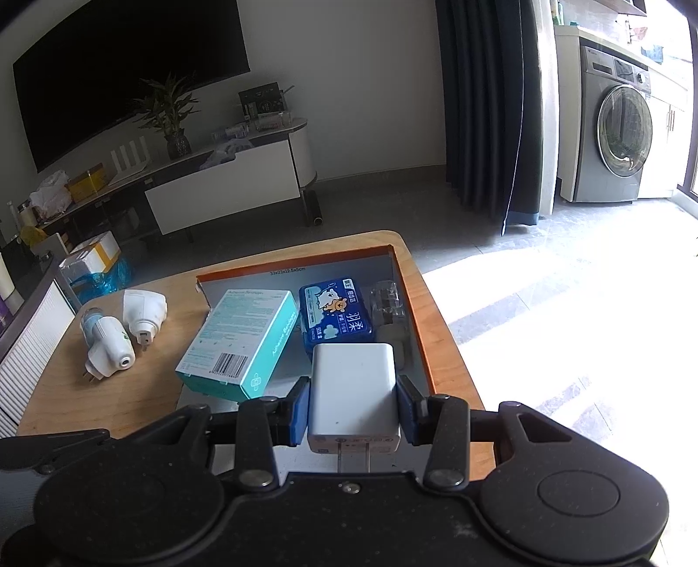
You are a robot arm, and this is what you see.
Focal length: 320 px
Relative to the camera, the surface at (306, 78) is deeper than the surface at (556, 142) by 250 mm.
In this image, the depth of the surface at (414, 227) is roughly 1211 mm.
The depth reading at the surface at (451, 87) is 1110 mm.
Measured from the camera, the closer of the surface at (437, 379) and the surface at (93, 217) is the surface at (437, 379).
